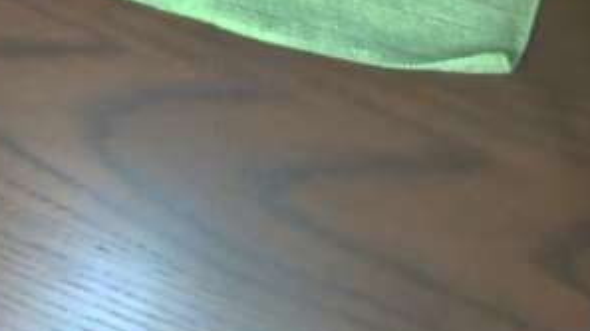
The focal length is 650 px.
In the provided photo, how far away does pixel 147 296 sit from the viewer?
331 mm

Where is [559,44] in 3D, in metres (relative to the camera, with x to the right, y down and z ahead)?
(0.125, -0.057, 0.302)

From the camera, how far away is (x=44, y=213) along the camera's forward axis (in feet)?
1.115

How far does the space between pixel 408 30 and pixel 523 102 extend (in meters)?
0.064

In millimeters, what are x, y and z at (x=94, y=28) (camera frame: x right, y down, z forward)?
(-107, -73, 337)

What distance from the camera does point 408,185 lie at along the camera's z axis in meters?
0.312

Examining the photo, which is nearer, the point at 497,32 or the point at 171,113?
the point at 497,32

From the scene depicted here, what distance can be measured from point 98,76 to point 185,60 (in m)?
0.049

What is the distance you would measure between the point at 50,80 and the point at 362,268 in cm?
19.0

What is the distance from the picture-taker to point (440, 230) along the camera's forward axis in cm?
30.9

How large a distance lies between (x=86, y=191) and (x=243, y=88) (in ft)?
0.324

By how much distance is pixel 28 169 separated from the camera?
0.341 meters

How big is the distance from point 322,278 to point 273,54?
113 millimetres

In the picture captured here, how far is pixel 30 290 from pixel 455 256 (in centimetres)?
21.7

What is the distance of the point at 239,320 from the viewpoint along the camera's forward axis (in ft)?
1.061

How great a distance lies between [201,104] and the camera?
327mm

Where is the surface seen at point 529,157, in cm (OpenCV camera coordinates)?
(10.9, -0.4, 30.4)

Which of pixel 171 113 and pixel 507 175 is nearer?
pixel 507 175

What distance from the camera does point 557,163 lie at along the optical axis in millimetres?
302

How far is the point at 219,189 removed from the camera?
32.5cm
